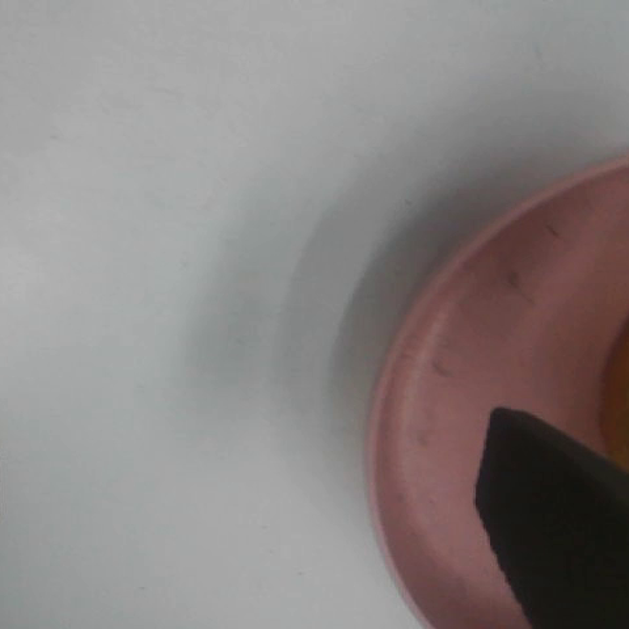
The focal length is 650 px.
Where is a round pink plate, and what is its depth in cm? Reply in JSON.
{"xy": [475, 395], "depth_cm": 22.7}
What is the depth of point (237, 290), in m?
0.219
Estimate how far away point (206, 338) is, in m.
0.220
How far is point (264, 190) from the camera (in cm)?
21.6
